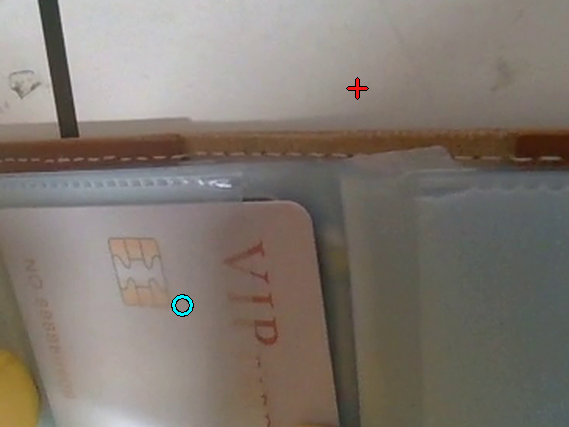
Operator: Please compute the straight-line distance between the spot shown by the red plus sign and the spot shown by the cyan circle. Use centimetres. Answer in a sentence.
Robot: Between the spot shown by the red plus sign and the spot shown by the cyan circle, the distance is 3.9 centimeters.
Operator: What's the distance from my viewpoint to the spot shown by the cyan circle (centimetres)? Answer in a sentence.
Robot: Looking through the camera, the spot shown by the cyan circle is about 8.8 centimeters away.
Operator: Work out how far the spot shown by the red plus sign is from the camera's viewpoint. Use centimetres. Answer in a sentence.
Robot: Measured from the camera, the spot shown by the red plus sign is 7.7 centimeters away.
